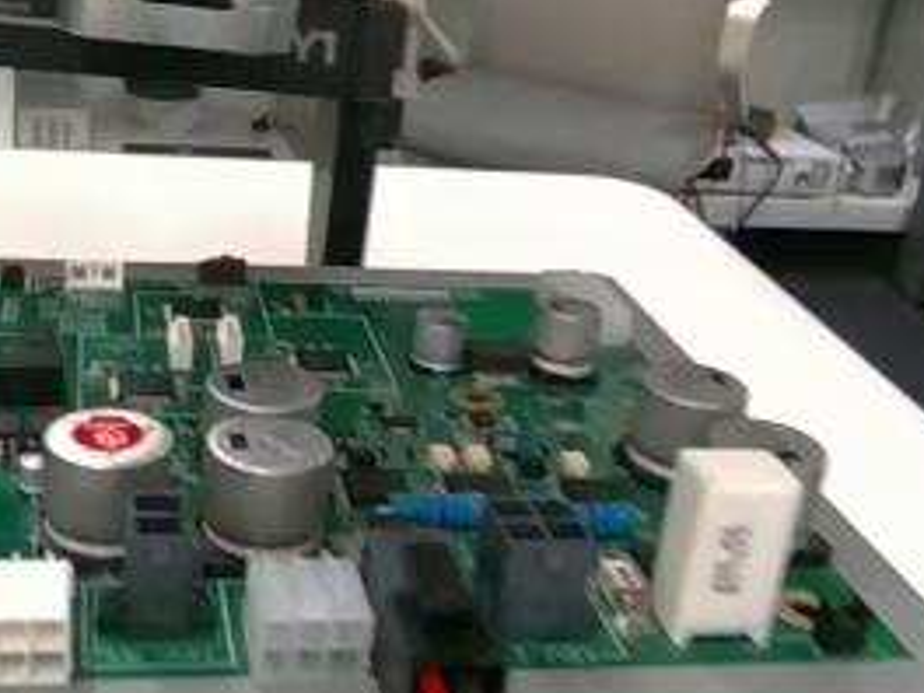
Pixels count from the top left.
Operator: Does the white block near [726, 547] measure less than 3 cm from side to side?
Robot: Yes.
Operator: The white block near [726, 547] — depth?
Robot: 18 cm.
